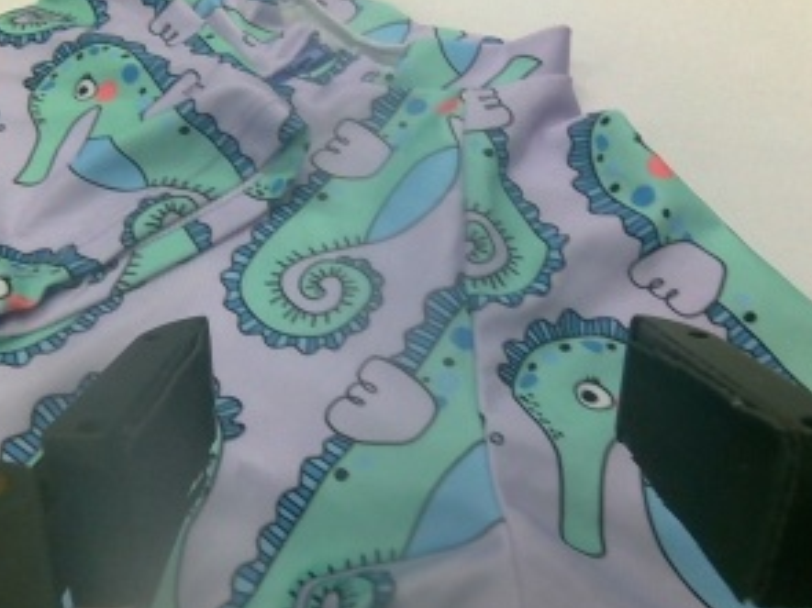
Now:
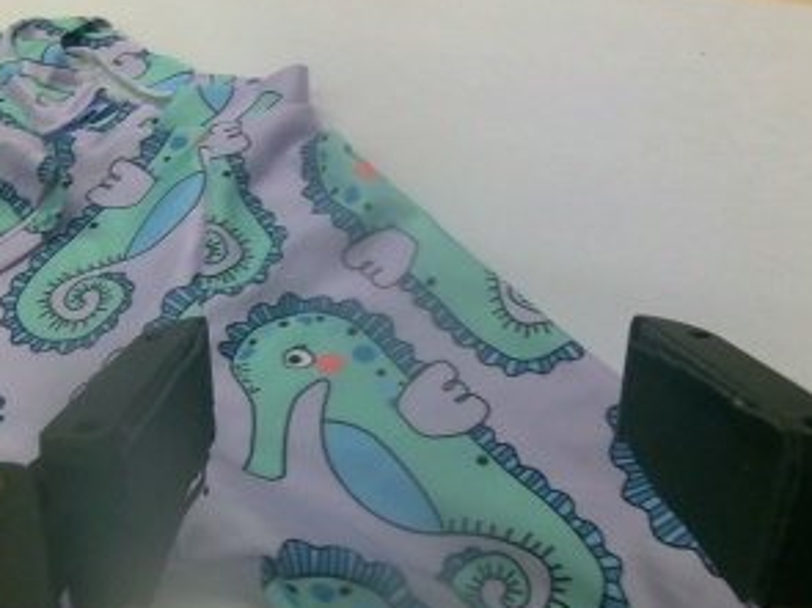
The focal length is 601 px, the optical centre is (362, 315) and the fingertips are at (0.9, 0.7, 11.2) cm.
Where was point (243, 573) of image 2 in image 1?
out of view
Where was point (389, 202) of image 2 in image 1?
[686, 208]
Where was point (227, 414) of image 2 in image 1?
[524, 462]
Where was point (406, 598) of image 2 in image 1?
out of view
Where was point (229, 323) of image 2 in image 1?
[506, 340]
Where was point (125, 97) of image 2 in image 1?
[338, 44]
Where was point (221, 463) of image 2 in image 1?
[535, 528]
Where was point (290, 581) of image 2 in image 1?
out of view
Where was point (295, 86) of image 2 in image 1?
[557, 52]
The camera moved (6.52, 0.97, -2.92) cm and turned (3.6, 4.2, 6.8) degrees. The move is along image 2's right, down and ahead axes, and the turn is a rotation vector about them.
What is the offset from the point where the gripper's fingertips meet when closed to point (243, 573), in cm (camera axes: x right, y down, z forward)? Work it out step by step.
Same point in image 1: out of view, so can't triangulate
Estimated depth ≈ 14.0 cm
Right of the camera = (x − centre x) × depth / focal length = (243 − 362) × 14.0 / 601 = -2.8 cm
Down from the camera = (y − centre y) × depth / focal length = (573 − 315) × 14.0 / 601 = 6.0 cm
Offset = (right, down, depth) − fingertips = (-2.8, 6.0, 14.0) − (0.9, 0.7, 11.2) = (-3.7, 5.3, 2.8) cm
Between the fingers? no
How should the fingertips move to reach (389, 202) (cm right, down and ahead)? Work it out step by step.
Same point in image 1: (686, 208)
Lens distortion: small
Without the rotation = (686, 208) rotated by (-3.6, -4.2, -6.8) degrees = (616, 216)
Disparity in x = 616 − 389 = 227 px
Pixels from centre = 616 − 362 = 254 px
Depth = (focal length × move right − pixels from centre × move ahead) / disparity = (601 × 6.52 − 254 × (-2.92)) / 227 = (3918.52 − (-741.68)) / 227 = 4660.2 / 227 = 20.5 cm
Right of the camera = (x − centre x) × depth / focal length = (389 − 362) × 20.5 / 601 = 0.9 cm
Down from the camera = (y − centre y) × depth / focal length = (202 − 315) × 20.5 / 601 = -3.9 cm
Offset = (right, down, depth) − fingertips = (0.9, -3.9, 20.5) − (0.9, 0.7, 11.2) = (0.0, -4.6, 9.3) cm
Between the fingers? no
